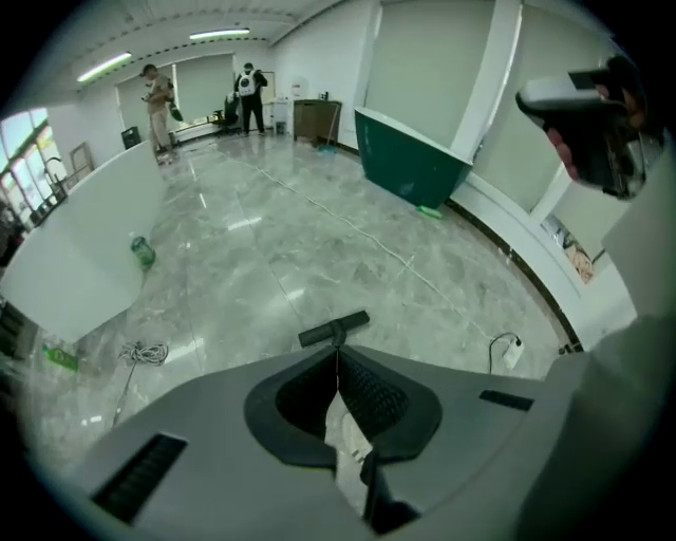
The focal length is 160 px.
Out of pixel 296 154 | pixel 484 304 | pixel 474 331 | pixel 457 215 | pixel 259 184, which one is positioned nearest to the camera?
pixel 474 331

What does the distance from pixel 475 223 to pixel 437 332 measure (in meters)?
1.42

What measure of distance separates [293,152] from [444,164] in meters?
1.93

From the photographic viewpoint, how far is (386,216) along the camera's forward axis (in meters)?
1.11

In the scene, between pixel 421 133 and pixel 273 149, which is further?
pixel 273 149

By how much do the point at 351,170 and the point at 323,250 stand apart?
53.17 inches

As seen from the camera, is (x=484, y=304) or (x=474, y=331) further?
(x=484, y=304)

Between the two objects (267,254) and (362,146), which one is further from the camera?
(362,146)

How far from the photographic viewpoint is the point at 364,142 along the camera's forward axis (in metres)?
1.27

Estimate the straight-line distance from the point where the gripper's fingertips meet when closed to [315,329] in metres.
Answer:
0.45

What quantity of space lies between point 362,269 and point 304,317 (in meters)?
0.35

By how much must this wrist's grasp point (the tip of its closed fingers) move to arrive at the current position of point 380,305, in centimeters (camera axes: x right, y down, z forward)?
(18.0, 11.1, 54.3)

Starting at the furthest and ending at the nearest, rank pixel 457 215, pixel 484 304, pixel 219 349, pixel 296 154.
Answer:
pixel 296 154 > pixel 457 215 > pixel 484 304 > pixel 219 349

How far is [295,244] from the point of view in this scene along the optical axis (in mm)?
814

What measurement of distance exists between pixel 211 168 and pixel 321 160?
4.490ft

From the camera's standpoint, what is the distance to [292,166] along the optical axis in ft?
5.13

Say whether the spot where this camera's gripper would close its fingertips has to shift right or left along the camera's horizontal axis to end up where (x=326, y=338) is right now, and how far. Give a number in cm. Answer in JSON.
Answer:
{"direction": "left", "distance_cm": 4.0}

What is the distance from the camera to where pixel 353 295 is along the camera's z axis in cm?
67.0

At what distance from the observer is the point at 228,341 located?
48.2cm

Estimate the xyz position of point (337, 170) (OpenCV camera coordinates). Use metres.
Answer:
(0.013, -1.062, 1.605)

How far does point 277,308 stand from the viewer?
59.2cm

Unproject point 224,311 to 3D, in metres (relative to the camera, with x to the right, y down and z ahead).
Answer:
(-0.443, 0.175, 0.548)

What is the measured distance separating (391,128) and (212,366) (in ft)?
5.88

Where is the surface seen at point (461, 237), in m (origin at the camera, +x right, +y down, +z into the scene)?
(1.039, -0.249, 1.126)

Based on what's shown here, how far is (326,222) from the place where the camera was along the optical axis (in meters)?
0.97

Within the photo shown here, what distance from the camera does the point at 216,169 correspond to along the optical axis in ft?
4.70

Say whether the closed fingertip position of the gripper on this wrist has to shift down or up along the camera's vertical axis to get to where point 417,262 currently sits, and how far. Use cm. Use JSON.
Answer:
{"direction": "up", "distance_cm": 7.9}
